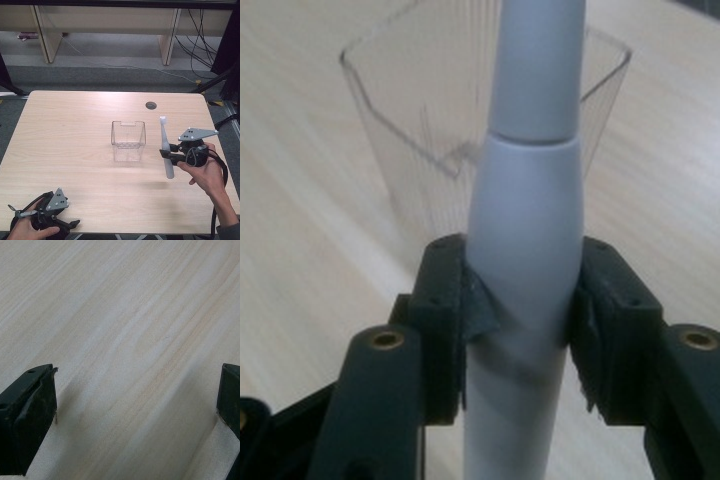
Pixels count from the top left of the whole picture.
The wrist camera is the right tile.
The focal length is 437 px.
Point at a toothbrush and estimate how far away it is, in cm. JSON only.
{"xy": [524, 214], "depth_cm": 8.1}
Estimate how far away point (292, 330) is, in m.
0.243
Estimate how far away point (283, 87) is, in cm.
36.5
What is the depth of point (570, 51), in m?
0.073
